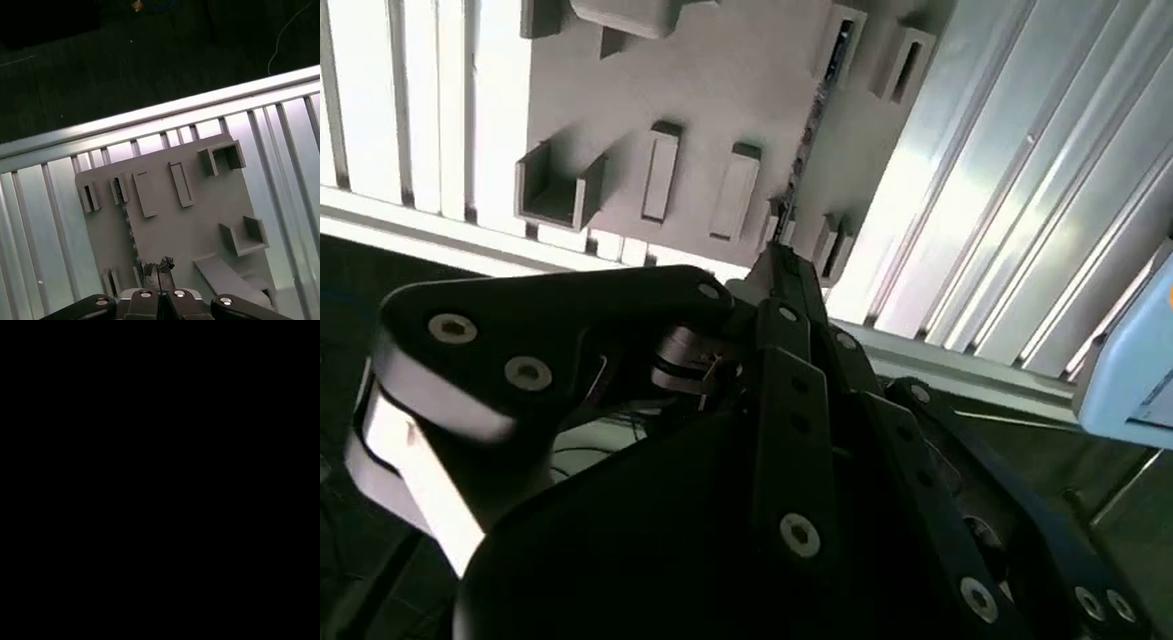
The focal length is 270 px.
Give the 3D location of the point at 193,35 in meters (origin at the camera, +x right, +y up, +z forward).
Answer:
(0.152, 0.569, 1.226)

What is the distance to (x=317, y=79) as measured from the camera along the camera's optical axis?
0.38m

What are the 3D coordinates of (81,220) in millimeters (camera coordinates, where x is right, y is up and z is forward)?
(-100, -77, 328)

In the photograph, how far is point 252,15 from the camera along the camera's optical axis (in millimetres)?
1271

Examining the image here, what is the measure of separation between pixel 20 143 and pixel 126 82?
2.969 ft

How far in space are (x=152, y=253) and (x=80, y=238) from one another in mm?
92

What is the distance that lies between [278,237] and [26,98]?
1132 mm

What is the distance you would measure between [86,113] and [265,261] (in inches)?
38.56

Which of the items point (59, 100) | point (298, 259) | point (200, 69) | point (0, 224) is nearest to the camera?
point (0, 224)

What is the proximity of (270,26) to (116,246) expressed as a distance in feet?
4.36

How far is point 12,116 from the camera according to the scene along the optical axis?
111.1 cm

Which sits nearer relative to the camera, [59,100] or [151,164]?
[151,164]

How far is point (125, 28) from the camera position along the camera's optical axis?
1.19m

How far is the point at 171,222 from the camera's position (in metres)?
0.33

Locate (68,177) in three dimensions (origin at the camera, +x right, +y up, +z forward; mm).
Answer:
(-118, -23, 331)

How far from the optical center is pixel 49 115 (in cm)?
112.7

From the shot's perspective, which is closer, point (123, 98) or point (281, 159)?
point (281, 159)

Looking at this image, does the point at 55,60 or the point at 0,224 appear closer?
the point at 0,224

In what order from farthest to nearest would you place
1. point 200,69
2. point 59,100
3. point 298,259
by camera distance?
point 200,69
point 59,100
point 298,259

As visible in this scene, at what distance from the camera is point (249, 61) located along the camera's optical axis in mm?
1246

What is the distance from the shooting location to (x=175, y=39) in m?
1.22

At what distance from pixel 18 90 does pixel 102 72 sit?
37.8cm

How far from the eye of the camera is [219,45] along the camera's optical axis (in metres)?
1.24
